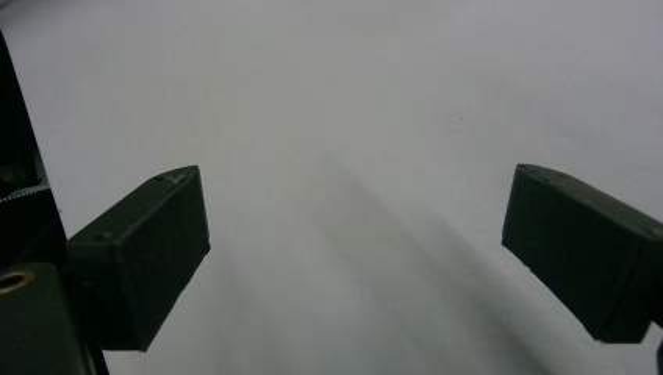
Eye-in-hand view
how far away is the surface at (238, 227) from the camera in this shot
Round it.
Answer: 16 centimetres
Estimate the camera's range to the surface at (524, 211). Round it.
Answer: 9 centimetres
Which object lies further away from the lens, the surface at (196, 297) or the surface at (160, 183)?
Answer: The surface at (196, 297)
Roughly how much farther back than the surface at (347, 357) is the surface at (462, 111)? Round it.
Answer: 4 centimetres
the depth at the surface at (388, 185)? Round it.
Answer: 15 centimetres
